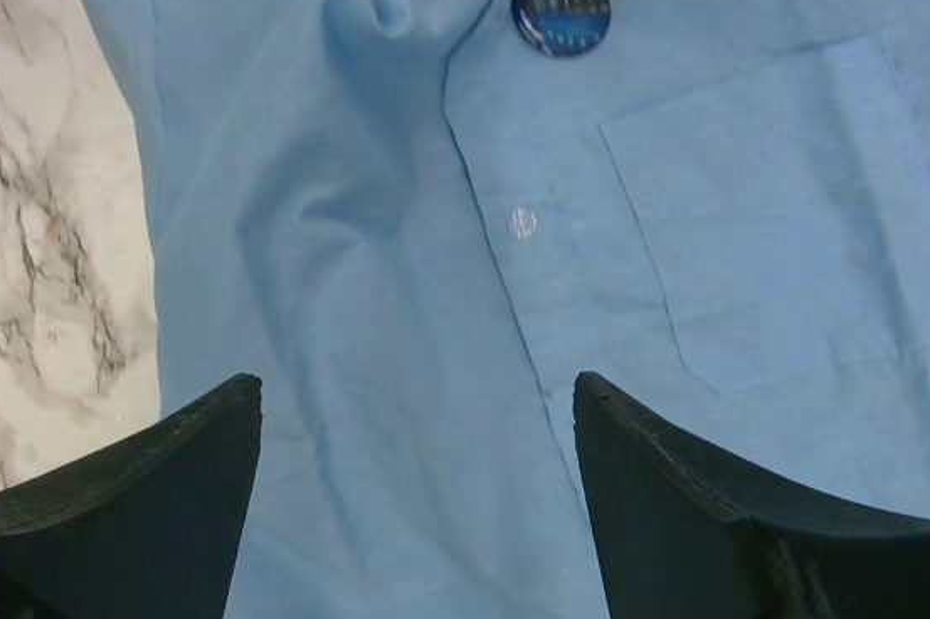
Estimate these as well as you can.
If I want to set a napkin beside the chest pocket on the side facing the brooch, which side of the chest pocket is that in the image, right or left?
left
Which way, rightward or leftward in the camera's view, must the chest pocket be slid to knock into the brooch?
leftward
